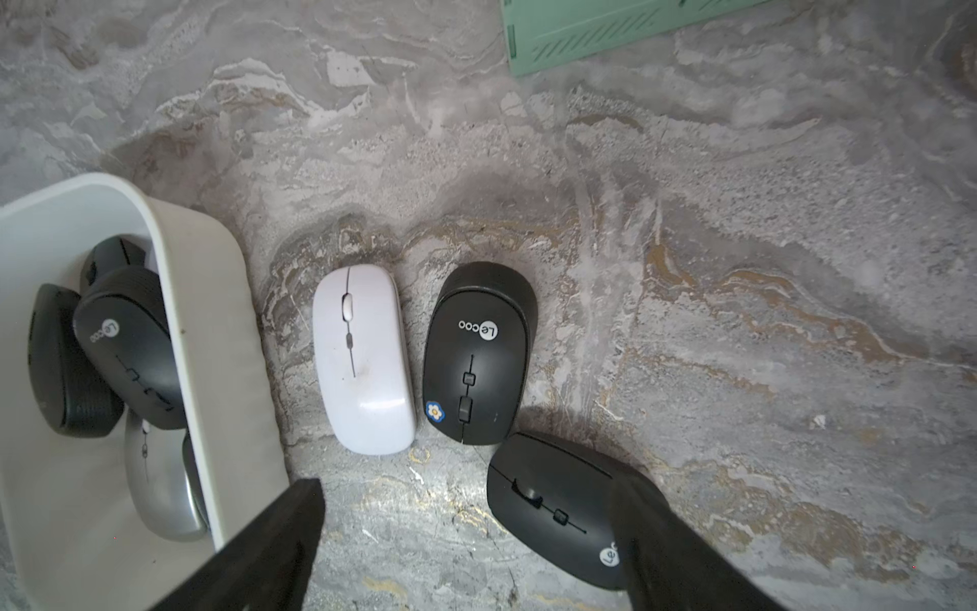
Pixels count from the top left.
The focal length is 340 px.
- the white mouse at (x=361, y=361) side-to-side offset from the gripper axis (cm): 6.4 to the left
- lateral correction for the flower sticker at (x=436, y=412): left
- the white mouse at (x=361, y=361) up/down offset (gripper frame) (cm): 3.0 down
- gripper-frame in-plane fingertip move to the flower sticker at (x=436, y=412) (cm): 2.1 to the left; 5.5 down
